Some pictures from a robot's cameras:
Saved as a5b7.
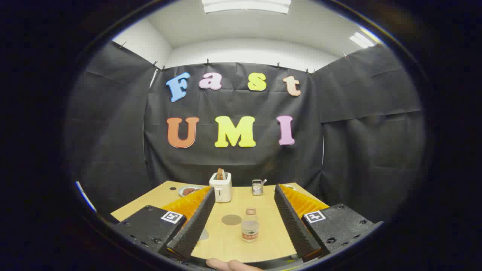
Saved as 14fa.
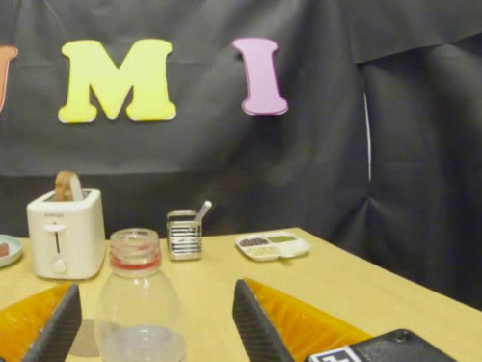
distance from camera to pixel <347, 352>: 7.8 cm
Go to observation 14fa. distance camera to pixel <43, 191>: 74.4 cm
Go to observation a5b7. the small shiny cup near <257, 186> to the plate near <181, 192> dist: 52.0 cm
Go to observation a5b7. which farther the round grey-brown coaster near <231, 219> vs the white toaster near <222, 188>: the white toaster
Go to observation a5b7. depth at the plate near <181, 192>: 68.4 cm
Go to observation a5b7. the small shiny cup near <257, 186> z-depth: 74.5 cm
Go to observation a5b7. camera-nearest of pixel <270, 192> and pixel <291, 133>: pixel <270, 192>
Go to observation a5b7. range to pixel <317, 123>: 108.9 cm
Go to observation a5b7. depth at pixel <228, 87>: 106.0 cm
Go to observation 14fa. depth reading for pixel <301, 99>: 101.8 cm
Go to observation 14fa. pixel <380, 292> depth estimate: 44.3 cm
